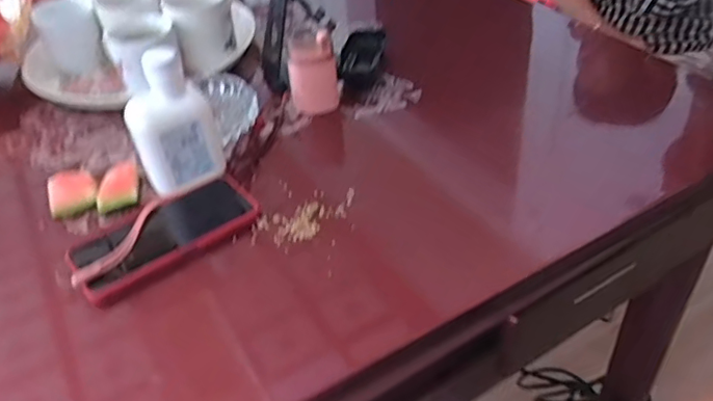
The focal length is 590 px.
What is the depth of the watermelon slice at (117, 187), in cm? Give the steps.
Edge pixels: (117, 162), (117, 210)
Real size ≈ 4.8 cm
Size in the image = 210 - 162 = 48 px
Distance from the camera = focal length · real size / size in the image = 590 · 4.8 / 48 = 59.0 cm
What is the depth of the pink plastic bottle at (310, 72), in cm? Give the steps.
Edge pixels: (307, 28), (316, 115)
Real size ≈ 10.1 cm
Size in the image = √((316 - 307)² + (115 - 28)²) = 87 px
Distance from the camera = focal length · real size / size in the image = 590 · 10.1 / 87 = 68.5 cm
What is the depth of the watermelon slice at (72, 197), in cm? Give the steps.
Edge pixels: (47, 190), (97, 190)
Real size ≈ 5.0 cm
Size in the image = 97 - 47 = 50 px
Distance from the camera = focal length · real size / size in the image = 590 · 5.0 / 50 = 59.0 cm
